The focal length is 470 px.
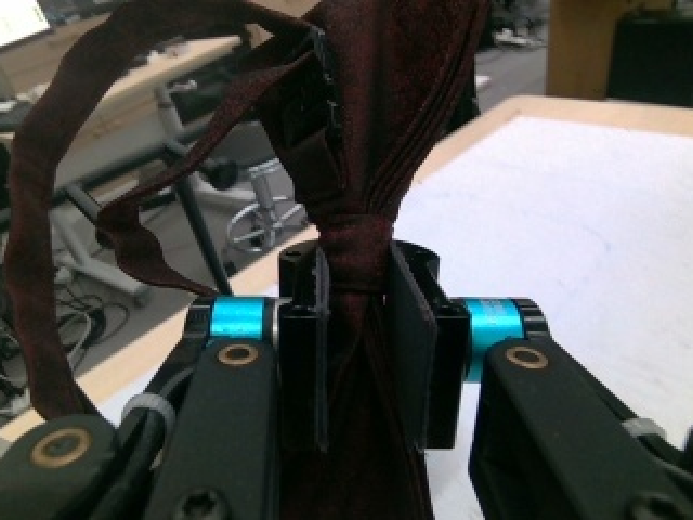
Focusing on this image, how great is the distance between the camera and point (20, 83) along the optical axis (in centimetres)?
188.7

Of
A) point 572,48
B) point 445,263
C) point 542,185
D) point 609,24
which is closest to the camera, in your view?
point 445,263

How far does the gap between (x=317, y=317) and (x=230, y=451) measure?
0.029 metres

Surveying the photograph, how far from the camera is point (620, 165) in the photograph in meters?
0.473

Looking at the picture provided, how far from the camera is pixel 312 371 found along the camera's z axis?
0.076 meters

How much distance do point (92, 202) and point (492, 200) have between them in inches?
14.91

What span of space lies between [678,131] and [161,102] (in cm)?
169.8

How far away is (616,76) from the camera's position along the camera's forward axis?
77.59 inches

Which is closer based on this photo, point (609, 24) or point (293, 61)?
point (293, 61)

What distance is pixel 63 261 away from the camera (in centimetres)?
174.8

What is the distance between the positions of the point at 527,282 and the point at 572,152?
218 mm

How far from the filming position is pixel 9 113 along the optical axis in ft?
3.911

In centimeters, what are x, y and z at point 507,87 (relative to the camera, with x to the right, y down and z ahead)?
(84.1, -90.7, 253.9)

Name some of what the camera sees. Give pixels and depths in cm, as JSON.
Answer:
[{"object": "dark maroon fabric strip", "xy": [369, 131], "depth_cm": 9.2}]

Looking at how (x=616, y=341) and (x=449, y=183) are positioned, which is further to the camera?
(x=449, y=183)

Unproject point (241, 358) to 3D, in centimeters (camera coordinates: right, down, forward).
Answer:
(-1.5, 1.4, 6.4)

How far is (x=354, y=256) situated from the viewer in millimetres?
93

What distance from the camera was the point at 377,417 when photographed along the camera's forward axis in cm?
8.9
